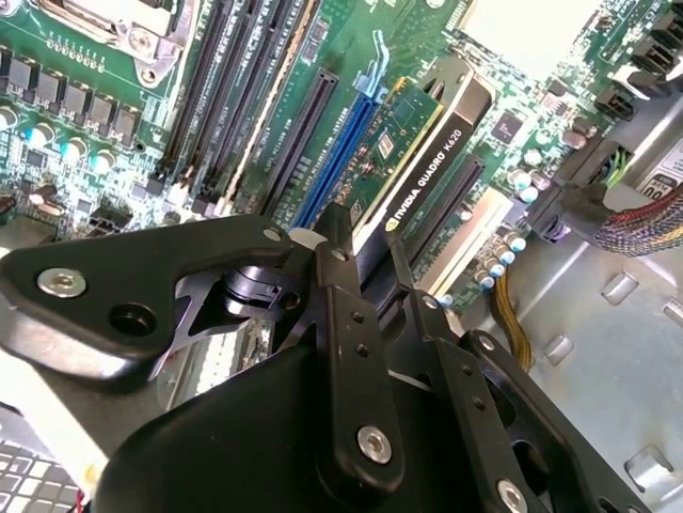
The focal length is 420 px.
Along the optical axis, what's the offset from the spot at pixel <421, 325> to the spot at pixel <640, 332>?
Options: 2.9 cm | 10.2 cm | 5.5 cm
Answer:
5.5 cm
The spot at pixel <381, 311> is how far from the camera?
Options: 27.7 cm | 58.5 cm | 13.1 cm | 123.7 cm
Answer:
13.1 cm
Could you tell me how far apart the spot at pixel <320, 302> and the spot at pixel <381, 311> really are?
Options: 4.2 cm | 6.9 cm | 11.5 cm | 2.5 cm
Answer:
4.2 cm
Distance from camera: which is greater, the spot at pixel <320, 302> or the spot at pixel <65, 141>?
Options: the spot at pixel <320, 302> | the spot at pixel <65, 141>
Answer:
the spot at pixel <65, 141>
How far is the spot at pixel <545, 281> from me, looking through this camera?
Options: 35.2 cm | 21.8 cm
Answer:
21.8 cm
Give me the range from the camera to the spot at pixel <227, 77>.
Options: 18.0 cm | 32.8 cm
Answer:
18.0 cm
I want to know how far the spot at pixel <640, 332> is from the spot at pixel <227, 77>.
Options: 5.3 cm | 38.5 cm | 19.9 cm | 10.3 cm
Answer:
19.9 cm
